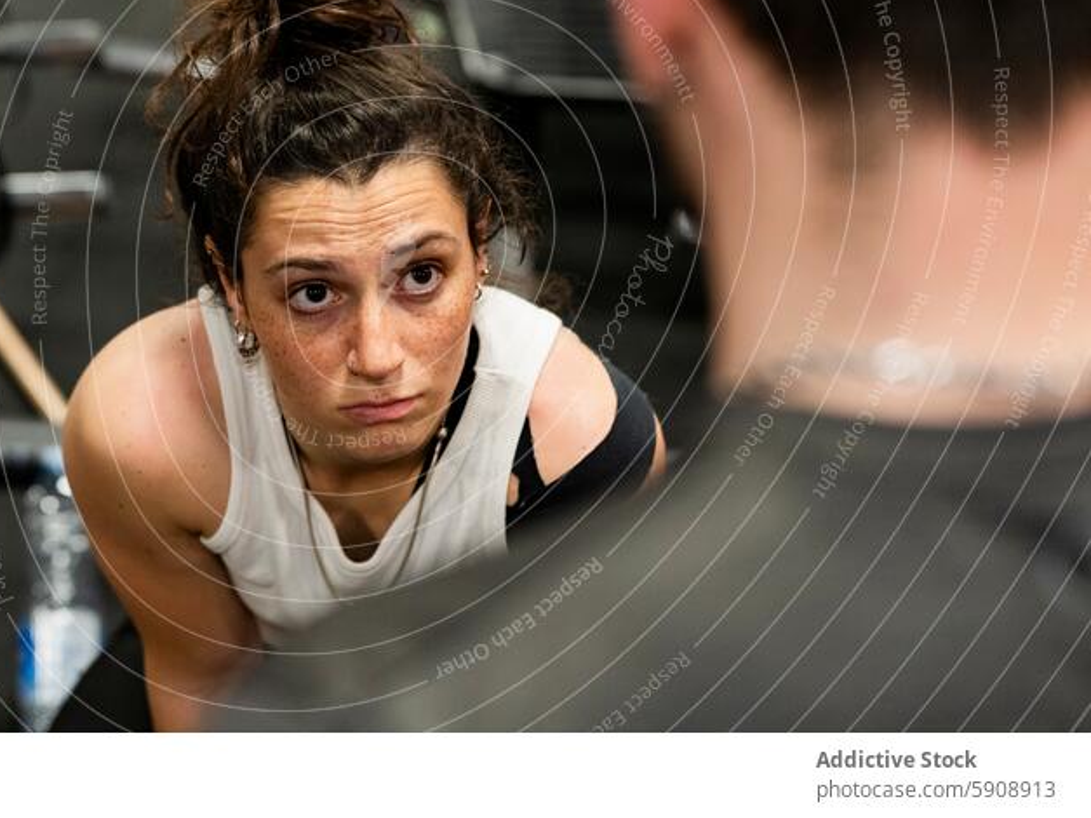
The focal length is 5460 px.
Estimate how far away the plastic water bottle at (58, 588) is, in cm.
334.4
